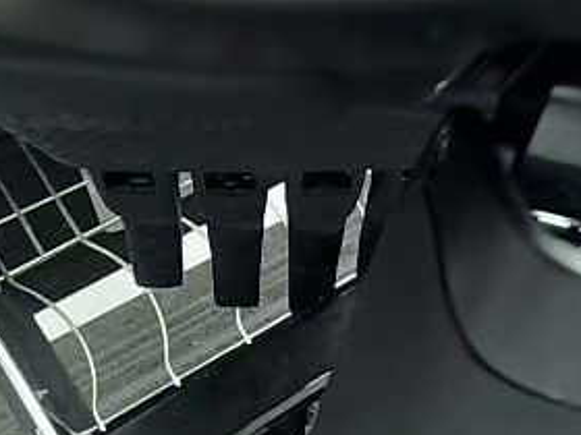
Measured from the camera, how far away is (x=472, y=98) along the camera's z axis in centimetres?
6.4

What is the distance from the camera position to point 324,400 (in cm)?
8.3

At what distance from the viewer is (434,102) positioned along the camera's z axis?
65 millimetres

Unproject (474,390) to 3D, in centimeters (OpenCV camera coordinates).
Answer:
(1.9, 1.8, 6.3)

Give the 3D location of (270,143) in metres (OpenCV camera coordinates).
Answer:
(-0.002, -0.009, 0.078)

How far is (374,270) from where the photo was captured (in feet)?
0.245

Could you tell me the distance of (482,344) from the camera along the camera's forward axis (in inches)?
2.41

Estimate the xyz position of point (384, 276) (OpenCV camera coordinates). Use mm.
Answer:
(11, 7, 72)

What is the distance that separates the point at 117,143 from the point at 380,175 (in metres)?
0.054

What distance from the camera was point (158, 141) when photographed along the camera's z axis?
0.084 m

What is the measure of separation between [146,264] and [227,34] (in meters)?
0.102

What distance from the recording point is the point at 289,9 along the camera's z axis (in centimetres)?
5.3

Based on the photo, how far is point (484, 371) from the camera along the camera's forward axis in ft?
0.203

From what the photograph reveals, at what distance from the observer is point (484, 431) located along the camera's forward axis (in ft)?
0.210

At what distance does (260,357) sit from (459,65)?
0.133 m

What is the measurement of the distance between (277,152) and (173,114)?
21 millimetres

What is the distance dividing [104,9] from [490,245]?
4.0 cm
